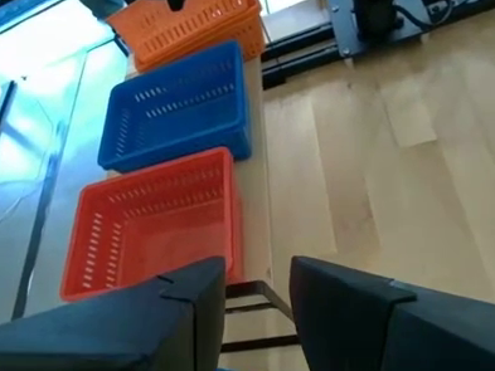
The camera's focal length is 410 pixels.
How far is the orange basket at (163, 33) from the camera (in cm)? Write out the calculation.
Real size ~ 16.5 cm
Edge pixels: (117, 31), (259, 15)
Size in pixels = sqrt((259 - 117)**2 + (31 - 15)**2) = 143 px
Depth = focal length * real size / size in pixels = 410 * 16.5 / 143 = 47.3 cm
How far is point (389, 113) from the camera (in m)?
0.551
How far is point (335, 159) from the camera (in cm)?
55.1
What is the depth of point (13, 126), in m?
2.768
